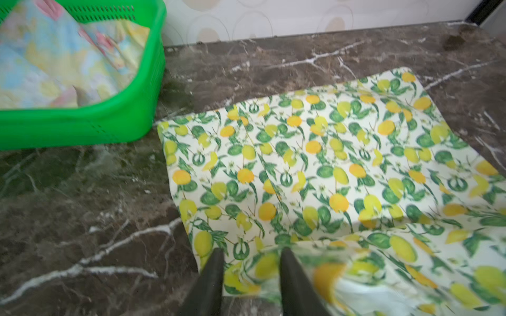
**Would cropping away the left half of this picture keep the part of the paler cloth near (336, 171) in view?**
Yes.

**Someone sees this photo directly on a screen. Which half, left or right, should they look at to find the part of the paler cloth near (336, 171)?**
Right.

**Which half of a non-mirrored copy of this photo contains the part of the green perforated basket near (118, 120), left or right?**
Left.

